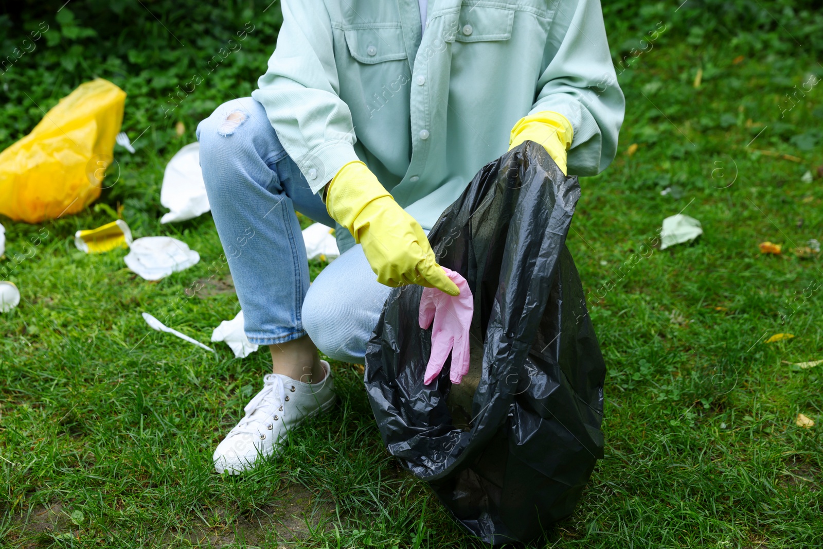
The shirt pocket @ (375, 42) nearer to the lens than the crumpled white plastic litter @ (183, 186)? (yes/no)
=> yes
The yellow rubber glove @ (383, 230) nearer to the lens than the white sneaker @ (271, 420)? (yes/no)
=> yes
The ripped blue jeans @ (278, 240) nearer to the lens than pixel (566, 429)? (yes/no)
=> no
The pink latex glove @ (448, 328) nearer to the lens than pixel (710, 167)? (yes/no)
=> yes
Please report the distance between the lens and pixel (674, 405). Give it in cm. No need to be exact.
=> 167 centimetres
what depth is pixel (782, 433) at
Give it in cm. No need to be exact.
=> 161 centimetres
